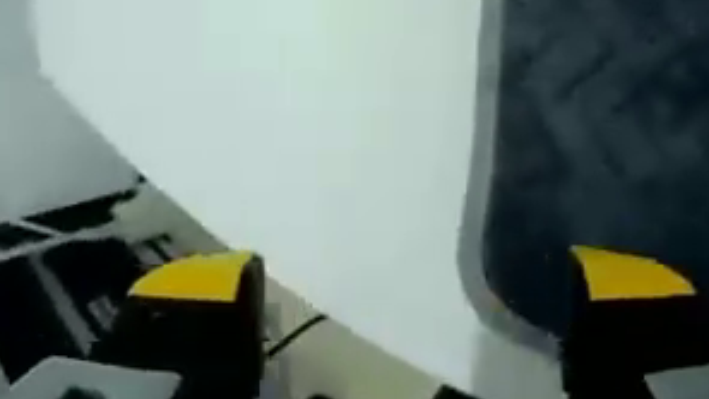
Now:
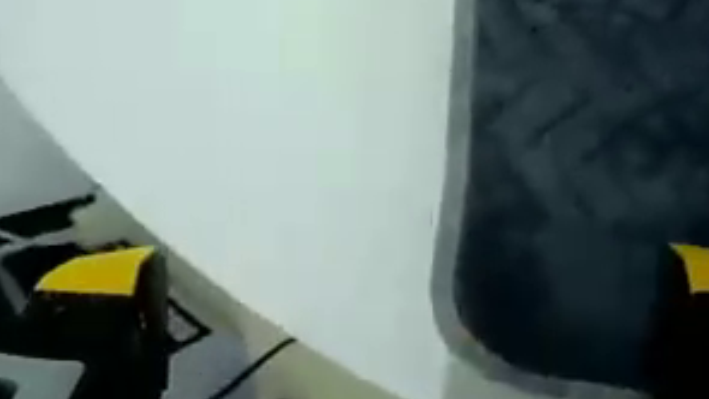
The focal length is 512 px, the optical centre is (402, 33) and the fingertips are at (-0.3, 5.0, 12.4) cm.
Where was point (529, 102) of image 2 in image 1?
[557, 55]
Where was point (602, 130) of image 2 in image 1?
[626, 85]
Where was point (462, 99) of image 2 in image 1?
[491, 57]
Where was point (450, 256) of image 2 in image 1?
[478, 219]
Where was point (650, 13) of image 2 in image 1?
out of view
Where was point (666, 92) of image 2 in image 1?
[691, 38]
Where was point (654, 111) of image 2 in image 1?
[679, 59]
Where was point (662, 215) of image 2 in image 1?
[690, 169]
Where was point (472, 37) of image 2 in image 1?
out of view
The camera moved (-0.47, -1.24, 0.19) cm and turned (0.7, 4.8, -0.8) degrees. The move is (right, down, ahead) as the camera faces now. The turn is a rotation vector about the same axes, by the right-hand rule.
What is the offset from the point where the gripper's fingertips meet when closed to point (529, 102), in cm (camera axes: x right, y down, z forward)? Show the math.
Match in image 1: (557, 55)
Lens distortion: small
Without the rotation = (557, 55) rotated by (-0.7, -4.8, 0.8) degrees = (511, 63)
Parallax in y = 63 − 102 = -39 px
Pixels from centre = 63 − 33 = 30 px
Depth = (focal length × move down − pixels from centre × move ahead) ÷ parallax = (512 × (-1.24) − 30 × 0.19) ÷ (-39) = (-634.88 − 5.7) ÷ (-39) = -640.58 ÷ (-39) = 16.4 cm
Right of the camera ≈ 4.2 cm
Down from the camera ≈ 2.3 cm
Offset = (right, down, depth) − fingertips = (4.2, 2.3, 16.4) − (-0.3, 5.0, 12.4) = (4.5, -2.7, 4.0) cm
Between the fingers? no
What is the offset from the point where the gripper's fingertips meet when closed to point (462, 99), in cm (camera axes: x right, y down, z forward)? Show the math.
Match in image 1: (491, 57)
Lens distortion: small
Without the rotation = (491, 57) rotated by (-0.7, -4.8, 0.8) degrees = (447, 64)
Parallax in y = 64 − 99 = -35 px
Pixels from centre = 64 − 33 = 31 px
Depth = (focal length × move down − pixels from centre × move ahead) ÷ parallax = (512 × (-1.24) − 31 × 0.19) ÷ (-35) = (-634.88 − 5.89) ÷ (-35) = -640.77 ÷ (-35) = 18.3 cm
Right of the camera = (x − centre x) × depth ÷ focal length = (462 − 402) × 18.3 ÷ 512 = 2.1 cm
Down from the camera = (y − centre y) × depth ÷ focal length = (99 − 33) × 18.3 ÷ 512 = 2.4 cm
Offset = (right, down, depth) − fingertips = (2.1, 2.4, 18.3) − (-0.3, 5.0, 12.4) = (2.4, -2.6, 5.9) cm
Between the fingers? no
